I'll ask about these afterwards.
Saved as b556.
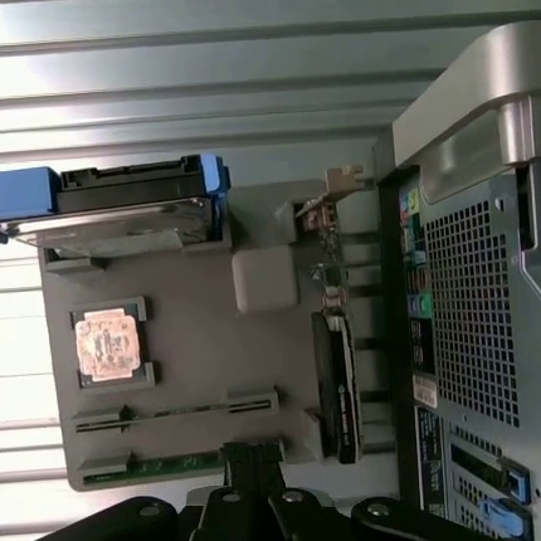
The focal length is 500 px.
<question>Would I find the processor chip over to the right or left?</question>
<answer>left</answer>
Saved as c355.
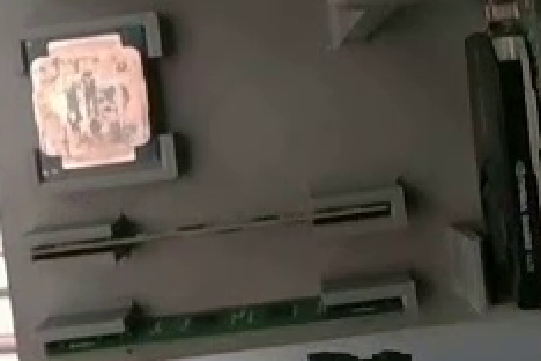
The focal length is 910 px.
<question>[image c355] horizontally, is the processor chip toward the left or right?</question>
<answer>left</answer>
